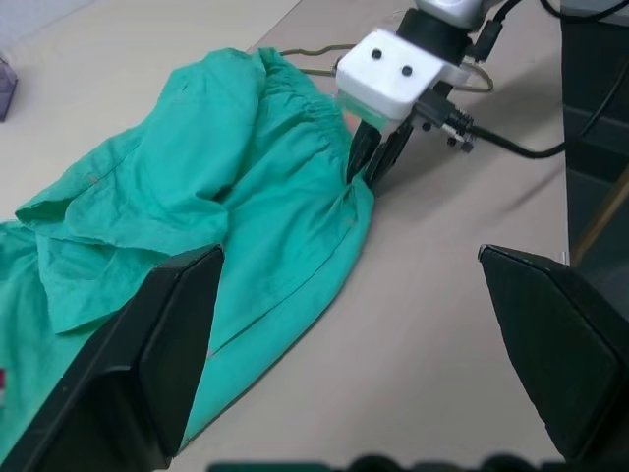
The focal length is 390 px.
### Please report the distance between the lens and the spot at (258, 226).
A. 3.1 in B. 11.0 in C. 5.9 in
B

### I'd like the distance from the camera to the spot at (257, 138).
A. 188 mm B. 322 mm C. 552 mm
B

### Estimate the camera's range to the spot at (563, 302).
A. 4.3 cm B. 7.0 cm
B

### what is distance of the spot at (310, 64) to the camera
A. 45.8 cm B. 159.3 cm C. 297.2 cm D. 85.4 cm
A

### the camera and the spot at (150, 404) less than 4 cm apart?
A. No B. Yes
A

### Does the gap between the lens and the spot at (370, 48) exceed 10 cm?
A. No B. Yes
B

